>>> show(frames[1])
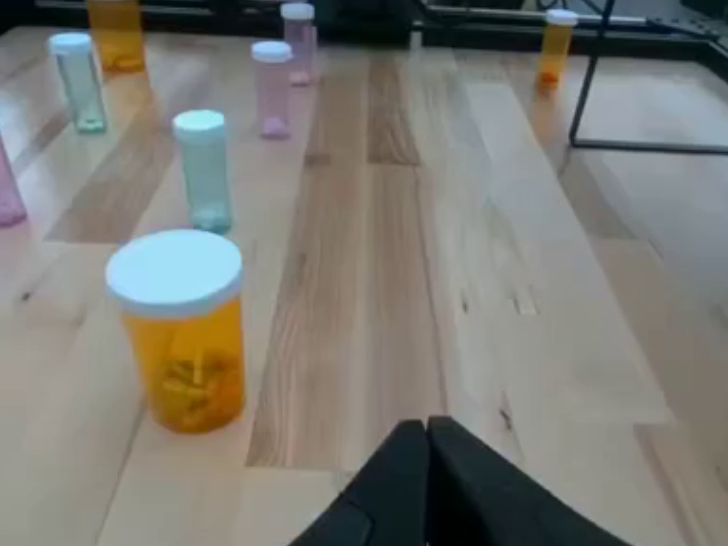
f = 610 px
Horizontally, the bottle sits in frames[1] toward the left.
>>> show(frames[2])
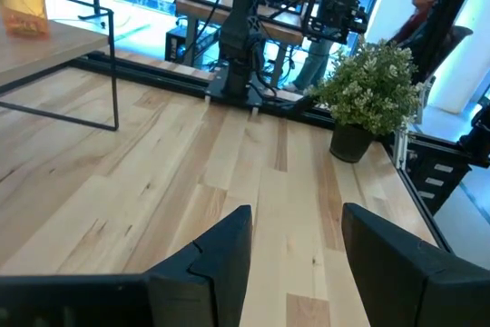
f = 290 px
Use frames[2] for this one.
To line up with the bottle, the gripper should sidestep left.
